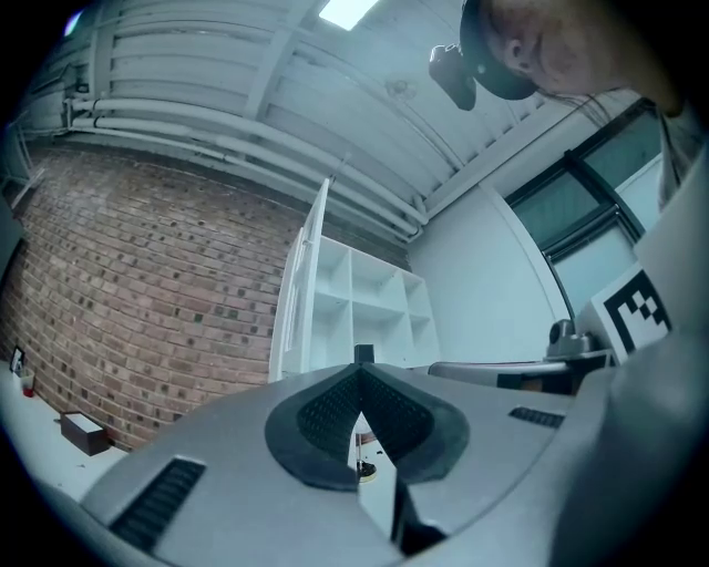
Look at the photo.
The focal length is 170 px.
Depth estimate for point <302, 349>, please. About 29.0 centimeters.
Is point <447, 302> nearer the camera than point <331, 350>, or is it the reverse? Point <331, 350>.
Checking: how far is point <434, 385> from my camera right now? About 6.9 centimeters.
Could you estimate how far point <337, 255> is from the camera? About 96.3 centimeters.
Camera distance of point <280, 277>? About 93.6 centimeters.
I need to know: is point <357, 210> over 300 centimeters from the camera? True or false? False.
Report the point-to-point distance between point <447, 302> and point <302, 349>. About 141.3 centimeters.
